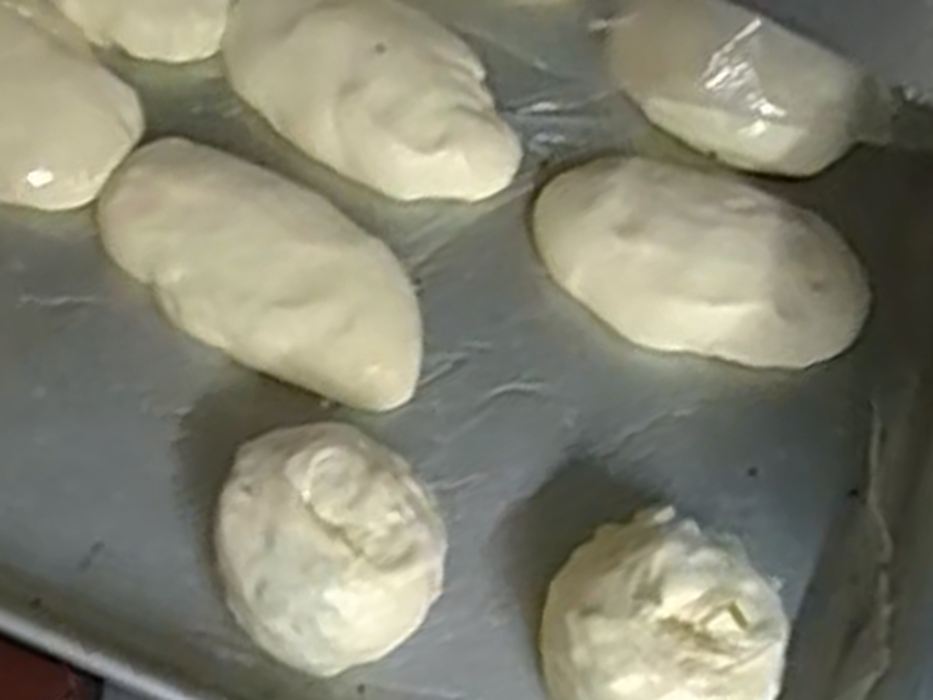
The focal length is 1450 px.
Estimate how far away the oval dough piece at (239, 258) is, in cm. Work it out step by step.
Edge pixels: (102, 190), (422, 351)
Physical size ≈ 13.0 cm
Size in pixels = √((422 − 102)² + (351 − 190)²) = 358 px
Depth = focal length × physical size / size in pixels = 1450 × 13.0 / 358 = 52.7 cm
